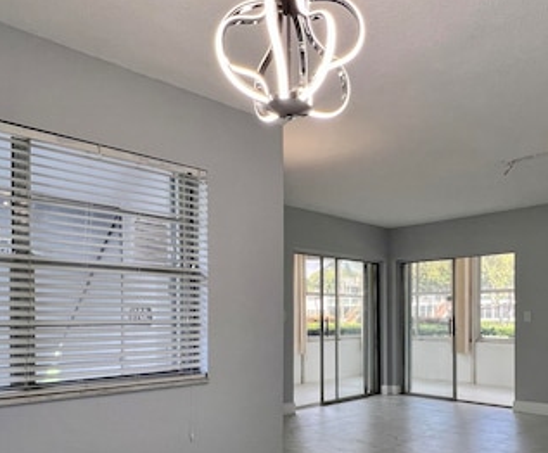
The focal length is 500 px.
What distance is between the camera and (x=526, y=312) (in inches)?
242

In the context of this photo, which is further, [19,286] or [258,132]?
[258,132]

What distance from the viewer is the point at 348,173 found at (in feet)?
16.3

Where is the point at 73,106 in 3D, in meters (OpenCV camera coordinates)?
(-1.03, -0.59, 2.77)

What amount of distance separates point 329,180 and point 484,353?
4.94 metres

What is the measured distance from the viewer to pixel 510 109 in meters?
3.52

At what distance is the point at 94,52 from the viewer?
9.30 ft

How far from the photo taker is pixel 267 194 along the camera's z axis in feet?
11.5

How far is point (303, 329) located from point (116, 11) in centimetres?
553

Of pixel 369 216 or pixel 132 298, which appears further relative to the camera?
pixel 369 216

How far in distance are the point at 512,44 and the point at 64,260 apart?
2525mm

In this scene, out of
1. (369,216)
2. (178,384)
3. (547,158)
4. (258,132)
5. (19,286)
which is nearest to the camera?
(19,286)

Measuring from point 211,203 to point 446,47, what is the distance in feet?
5.09

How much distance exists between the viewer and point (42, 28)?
262 centimetres

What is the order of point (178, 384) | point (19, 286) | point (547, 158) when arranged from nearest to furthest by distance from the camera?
1. point (19, 286)
2. point (178, 384)
3. point (547, 158)

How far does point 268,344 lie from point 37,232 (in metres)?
1.59

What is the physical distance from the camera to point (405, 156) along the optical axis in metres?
4.46

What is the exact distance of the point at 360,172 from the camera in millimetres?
4911

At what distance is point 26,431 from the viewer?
233cm

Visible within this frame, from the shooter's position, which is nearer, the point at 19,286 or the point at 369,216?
the point at 19,286

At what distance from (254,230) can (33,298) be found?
4.71ft

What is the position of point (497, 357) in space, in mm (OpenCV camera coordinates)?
(3710, 2192, 8014)

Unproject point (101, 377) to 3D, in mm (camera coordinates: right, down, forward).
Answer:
(-944, 838, 2676)
